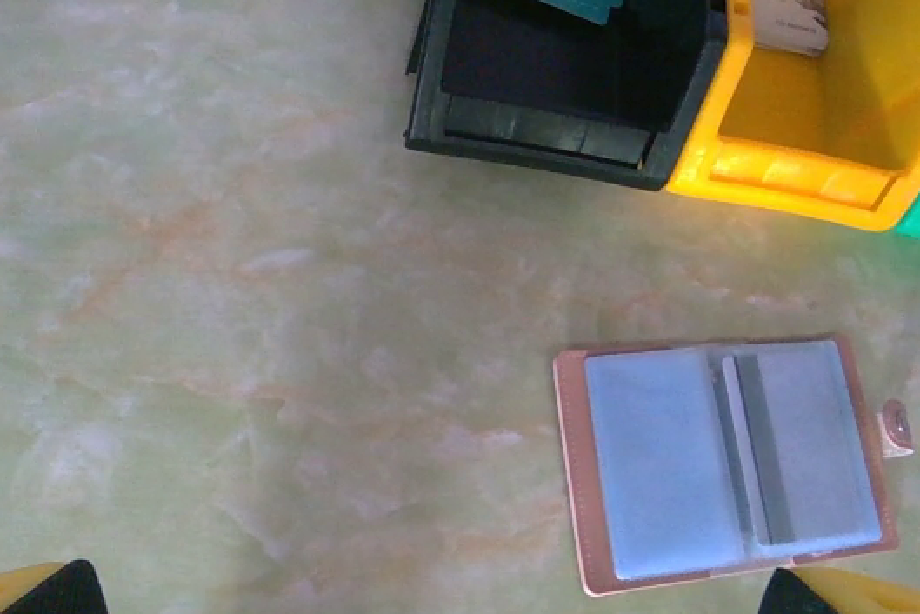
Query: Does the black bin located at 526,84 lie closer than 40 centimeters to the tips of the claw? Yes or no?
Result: Yes.
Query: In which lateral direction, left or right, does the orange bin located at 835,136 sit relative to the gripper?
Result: Right.
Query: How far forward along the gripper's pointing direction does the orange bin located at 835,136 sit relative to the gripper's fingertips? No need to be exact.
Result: 0.30 meters.
